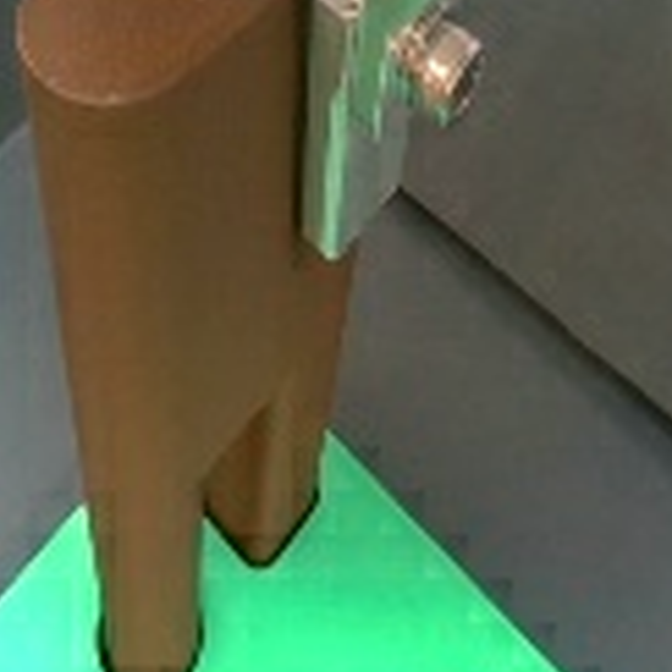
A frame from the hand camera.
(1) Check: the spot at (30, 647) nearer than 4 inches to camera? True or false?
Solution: False
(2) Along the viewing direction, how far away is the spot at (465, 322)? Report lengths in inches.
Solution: About 12.9 inches
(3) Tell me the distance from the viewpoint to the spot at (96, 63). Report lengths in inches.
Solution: About 4.0 inches
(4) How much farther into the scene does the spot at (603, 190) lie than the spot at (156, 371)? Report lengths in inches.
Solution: About 7.3 inches
